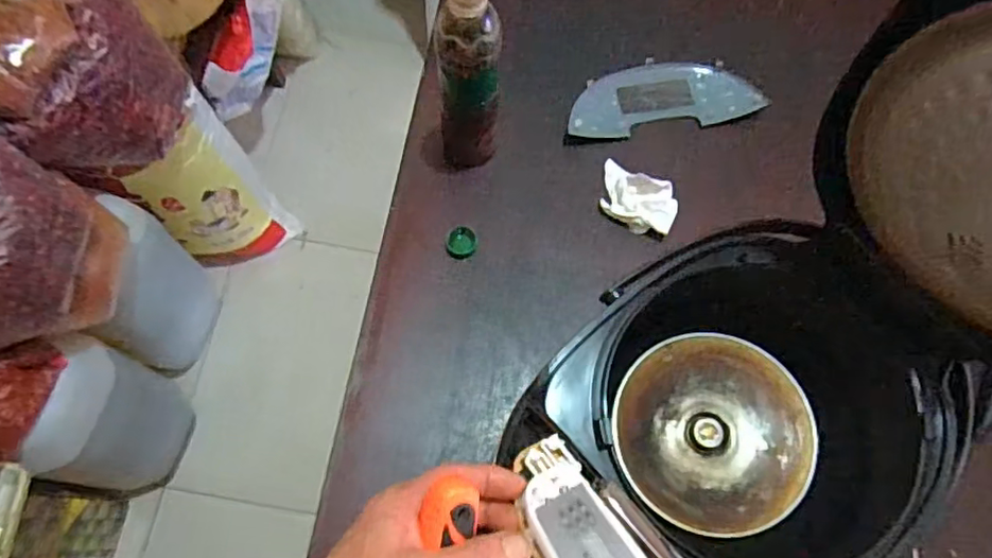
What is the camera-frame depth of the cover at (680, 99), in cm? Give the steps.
Opposite edges: (566, 127), (767, 97)
Physical size across the view: about 22.7 cm
Apparent size = sqrt((767 - 566)^2 + (127 - 97)^2) = 203 px
Focal length: about 650 px
Depth = focal length * physical size / apparent size = 650 * 22.7 / 203 = 72.7 cm
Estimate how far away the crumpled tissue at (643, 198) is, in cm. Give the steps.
Opposite edges: (603, 185), (677, 213)
Physical size across the view: about 8.4 cm
Apparent size = sqrt((677 - 603)^2 + (213 - 185)^2) = 79 px
Depth = focal length * physical size / apparent size = 650 * 8.4 / 79 = 69.1 cm
